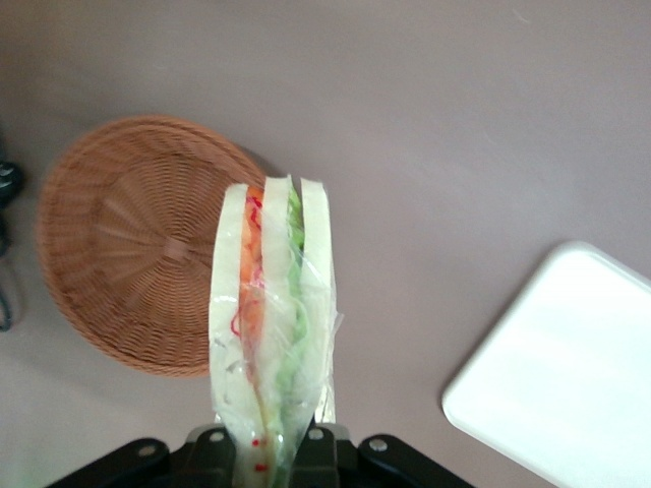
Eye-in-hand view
* **Euclidean the spot at pixel (70, 179)–the tray located at (570, 376):** 622 millimeters.
* **the sandwich distance from viewpoint:** 125 millimeters.
* **the basket located at (128, 245) observed depth:** 473 millimeters.
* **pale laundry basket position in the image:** Not found.
* **camera range to the spot at pixel (569, 330):** 460 millimeters.
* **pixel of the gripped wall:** Can't see any gripped wall.
